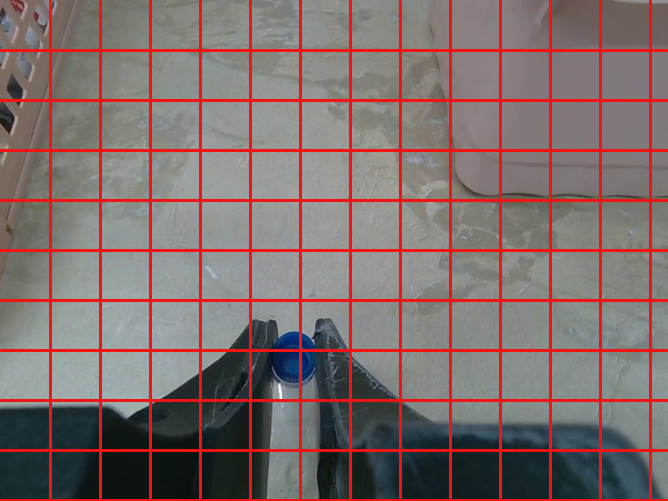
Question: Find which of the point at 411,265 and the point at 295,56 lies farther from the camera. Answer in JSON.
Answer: {"estimate": "point at 295,56"}

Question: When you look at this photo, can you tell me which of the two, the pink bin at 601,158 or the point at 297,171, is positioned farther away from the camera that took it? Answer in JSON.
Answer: {"estimate": "point at 297,171"}

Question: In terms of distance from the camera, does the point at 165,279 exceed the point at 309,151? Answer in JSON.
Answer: {"estimate": false}

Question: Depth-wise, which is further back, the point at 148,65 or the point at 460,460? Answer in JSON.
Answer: {"estimate": "point at 148,65"}

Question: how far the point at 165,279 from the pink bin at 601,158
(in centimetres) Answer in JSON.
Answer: {"estimate_cm": 22}

